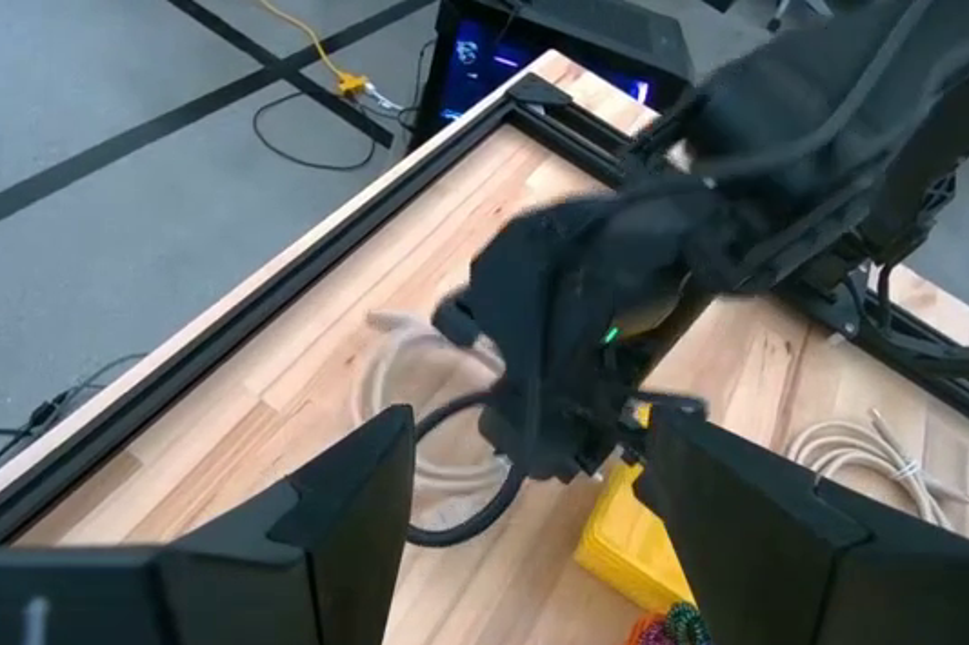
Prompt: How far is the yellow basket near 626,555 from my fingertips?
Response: 11.4 inches

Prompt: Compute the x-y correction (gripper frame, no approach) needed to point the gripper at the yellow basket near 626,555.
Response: 3.0 inches to the right, 7.7 inches down

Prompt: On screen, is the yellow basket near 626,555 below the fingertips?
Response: yes

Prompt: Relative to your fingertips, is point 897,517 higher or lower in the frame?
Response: lower

